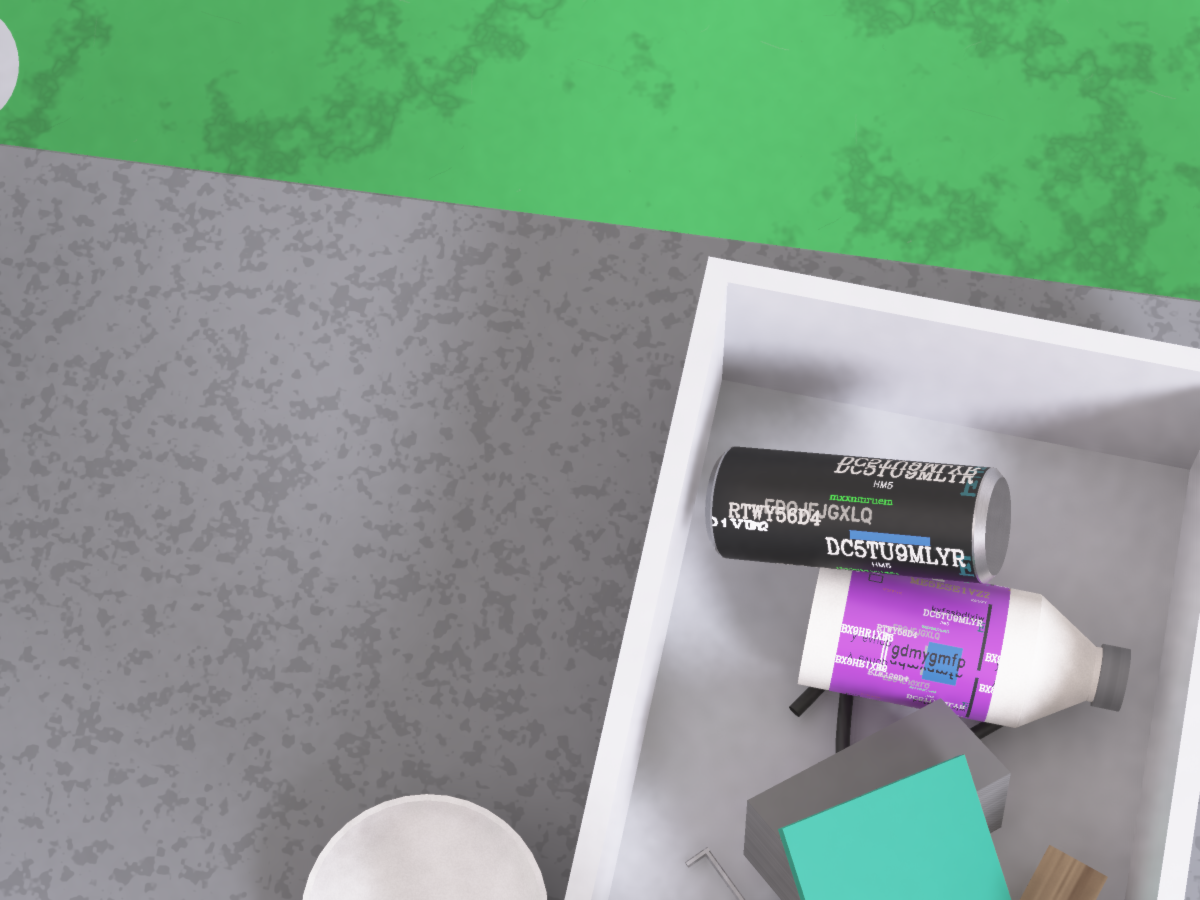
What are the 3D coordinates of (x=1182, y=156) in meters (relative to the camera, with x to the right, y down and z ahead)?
(0.484, -0.244, 2.369)

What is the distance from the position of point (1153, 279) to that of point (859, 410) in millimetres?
956

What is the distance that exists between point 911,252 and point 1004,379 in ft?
3.224

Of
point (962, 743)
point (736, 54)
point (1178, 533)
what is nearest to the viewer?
point (962, 743)

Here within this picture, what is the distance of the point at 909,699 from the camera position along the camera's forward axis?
1.336 meters

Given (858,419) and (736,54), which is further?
(736,54)

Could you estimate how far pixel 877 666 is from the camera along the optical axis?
1.326 meters

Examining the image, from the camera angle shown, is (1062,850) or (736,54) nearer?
(1062,850)

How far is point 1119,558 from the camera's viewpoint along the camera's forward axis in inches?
55.31

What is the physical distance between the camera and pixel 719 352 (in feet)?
4.525

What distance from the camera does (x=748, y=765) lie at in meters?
1.370

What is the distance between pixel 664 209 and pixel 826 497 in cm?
108.1

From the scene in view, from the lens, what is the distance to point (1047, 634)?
4.339ft

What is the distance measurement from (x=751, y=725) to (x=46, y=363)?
0.405m

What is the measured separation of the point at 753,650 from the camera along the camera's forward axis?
1.391 m

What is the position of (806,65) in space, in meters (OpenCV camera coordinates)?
(0.174, -0.324, 2.407)

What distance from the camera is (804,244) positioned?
7.696 ft
